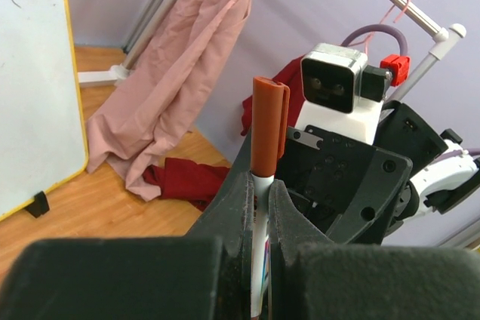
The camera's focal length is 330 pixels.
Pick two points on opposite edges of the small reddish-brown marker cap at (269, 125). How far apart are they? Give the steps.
Actual size: about 3.9 cm
Opposite edges: (268, 176), (271, 80)
Apparent size = sqrt((271 - 268)^2 + (176 - 80)^2) = 96 px
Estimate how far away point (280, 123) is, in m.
0.128
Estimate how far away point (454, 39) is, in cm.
55.8
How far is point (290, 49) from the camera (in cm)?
82.5
